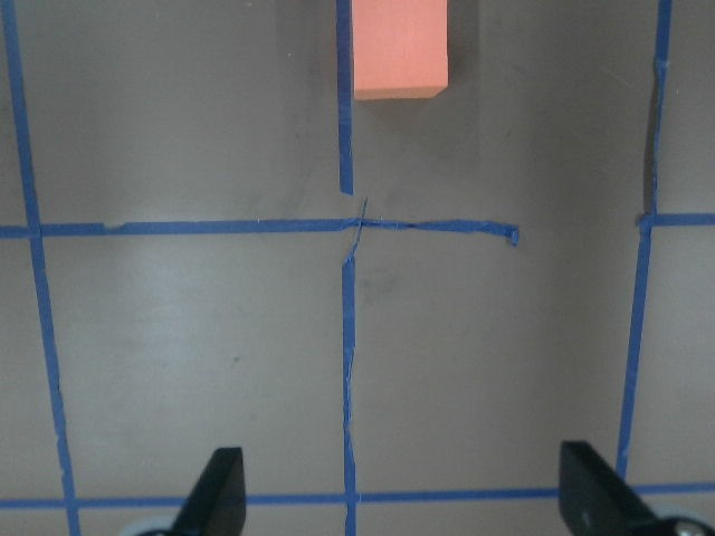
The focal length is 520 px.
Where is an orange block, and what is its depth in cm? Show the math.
Pixel: (398, 34)
Opposite edges: (353, 49), (446, 49)
Span in pixels = 446 - 353 = 93 px
Physical span ≈ 5.9 cm
Depth = focal length × physical span / span in pixels = 520 × 5.9 / 93 = 33.0 cm
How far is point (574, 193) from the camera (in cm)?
40.8
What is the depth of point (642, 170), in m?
0.41
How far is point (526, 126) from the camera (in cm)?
39.7
